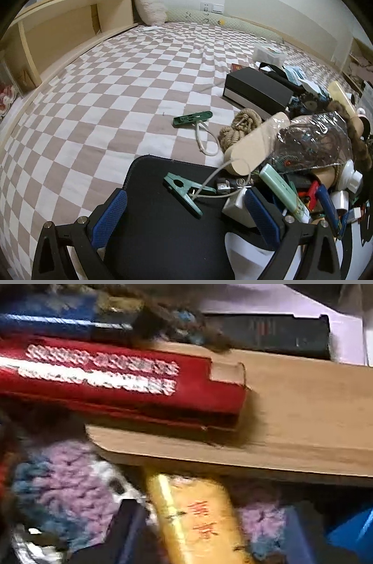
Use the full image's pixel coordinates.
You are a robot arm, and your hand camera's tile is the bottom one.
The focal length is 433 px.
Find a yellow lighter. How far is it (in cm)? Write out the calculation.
Location: (206, 541)
Edge pixels: (165, 551), (240, 524)
Apparent size = sqrt((240 - 165)^2 + (551 - 524)^2) = 80 px
Actual size ≈ 2.3 cm
Distance = focal length * actual size / apparent size = 433 * 2.3 / 80 = 12.4 cm
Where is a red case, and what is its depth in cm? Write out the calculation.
Location: (115, 380)
Edge pixels: (110, 417), (120, 347)
Apparent size = sqrt((120 - 110)^2 + (417 - 347)^2) = 71 px
Actual size ≈ 2.0 cm
Distance = focal length * actual size / apparent size = 433 * 2.0 / 71 = 12.2 cm
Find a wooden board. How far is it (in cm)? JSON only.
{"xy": [339, 425], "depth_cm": 12.9}
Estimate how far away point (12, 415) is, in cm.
13.3
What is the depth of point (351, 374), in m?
0.139
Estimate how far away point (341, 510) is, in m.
0.133
